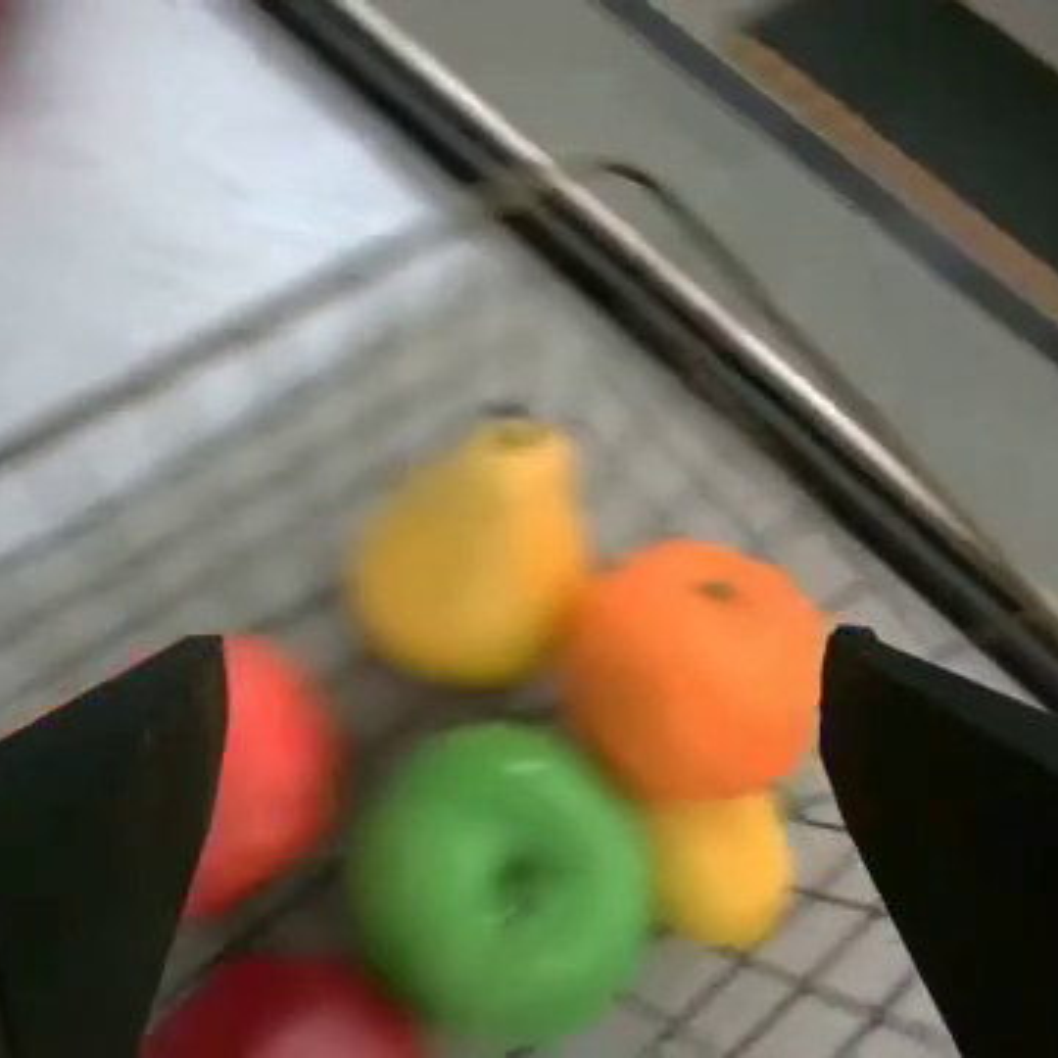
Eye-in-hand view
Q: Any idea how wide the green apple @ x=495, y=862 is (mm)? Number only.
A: 76
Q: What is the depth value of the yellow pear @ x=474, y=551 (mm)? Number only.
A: 260
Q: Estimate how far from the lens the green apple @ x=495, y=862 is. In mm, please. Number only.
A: 233
